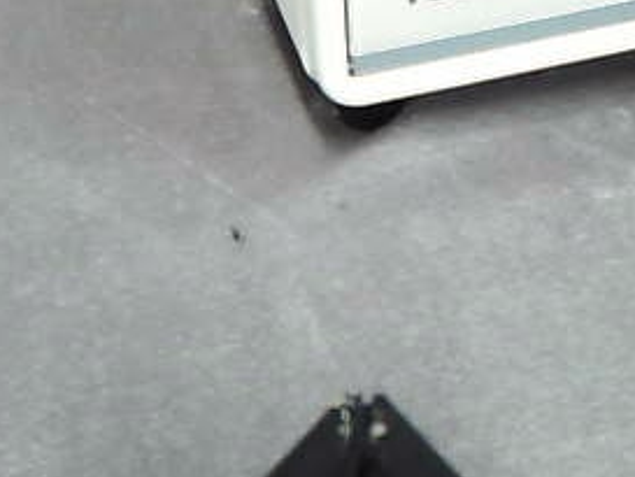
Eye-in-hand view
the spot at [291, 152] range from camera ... 0.284 meters
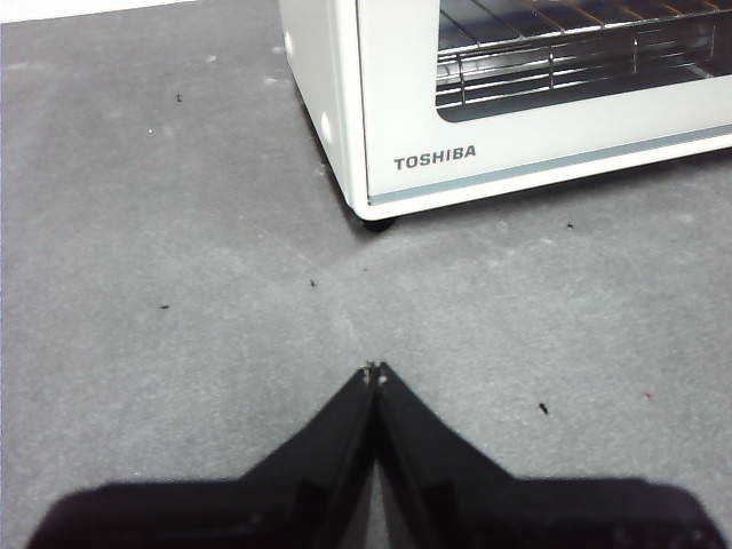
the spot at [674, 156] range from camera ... 0.284 meters
